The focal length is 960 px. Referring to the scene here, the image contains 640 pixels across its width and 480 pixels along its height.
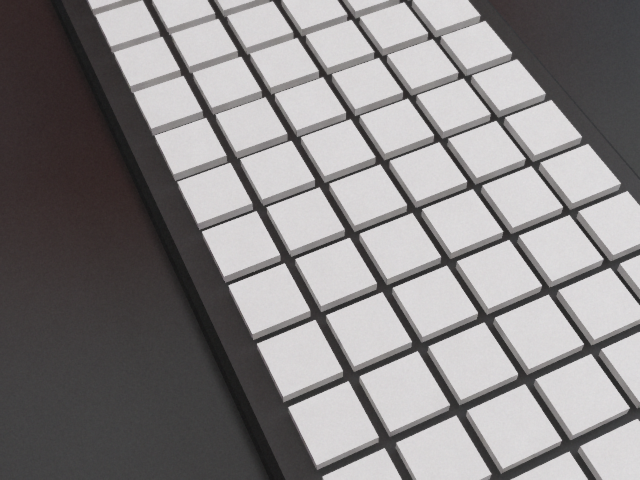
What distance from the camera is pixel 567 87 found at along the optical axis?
0.310 metres

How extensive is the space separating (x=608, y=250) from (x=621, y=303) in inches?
0.65

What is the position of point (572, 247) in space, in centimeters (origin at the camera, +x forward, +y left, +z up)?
(25.3, -6.7, -0.2)

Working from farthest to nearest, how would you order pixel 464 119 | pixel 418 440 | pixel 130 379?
pixel 464 119 → pixel 130 379 → pixel 418 440

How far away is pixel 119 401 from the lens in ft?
0.811

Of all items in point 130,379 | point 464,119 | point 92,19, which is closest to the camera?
point 130,379

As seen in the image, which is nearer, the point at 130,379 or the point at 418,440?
the point at 418,440

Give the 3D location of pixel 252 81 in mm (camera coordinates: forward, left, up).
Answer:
(289, 20, 48)

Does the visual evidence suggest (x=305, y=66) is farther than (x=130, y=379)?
Yes

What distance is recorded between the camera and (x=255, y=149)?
276 mm

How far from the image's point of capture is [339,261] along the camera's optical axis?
251 millimetres

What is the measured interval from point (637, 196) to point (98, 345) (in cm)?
15.4

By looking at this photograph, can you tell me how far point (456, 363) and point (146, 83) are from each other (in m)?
0.129

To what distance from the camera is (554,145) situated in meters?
0.273

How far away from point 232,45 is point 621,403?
0.517 feet

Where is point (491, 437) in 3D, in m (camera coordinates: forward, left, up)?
(0.222, -0.040, -0.046)

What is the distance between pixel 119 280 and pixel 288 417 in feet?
0.230

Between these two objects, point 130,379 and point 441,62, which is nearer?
point 130,379

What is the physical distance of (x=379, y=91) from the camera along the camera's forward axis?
286mm

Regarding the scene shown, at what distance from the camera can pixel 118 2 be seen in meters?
0.311

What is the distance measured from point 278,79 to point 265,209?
47 millimetres

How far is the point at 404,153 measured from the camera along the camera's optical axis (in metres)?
0.276

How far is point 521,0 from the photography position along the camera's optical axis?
334 mm
